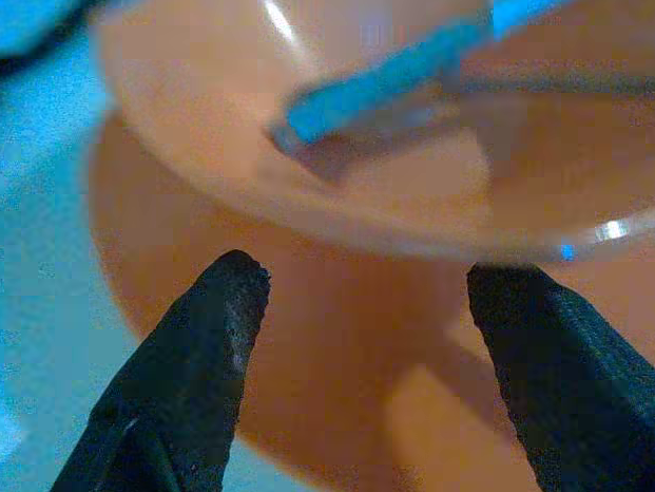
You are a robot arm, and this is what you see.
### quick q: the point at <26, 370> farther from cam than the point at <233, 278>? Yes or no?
Yes

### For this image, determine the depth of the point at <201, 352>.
About 6.8 cm

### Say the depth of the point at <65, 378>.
About 14.1 cm

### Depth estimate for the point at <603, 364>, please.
About 6.2 cm

